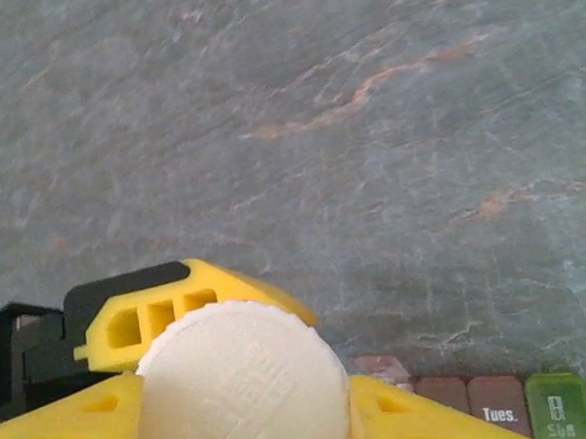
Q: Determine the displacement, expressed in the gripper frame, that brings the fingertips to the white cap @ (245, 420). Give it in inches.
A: left: 0.0 / down: 0.0 / back: 0.1
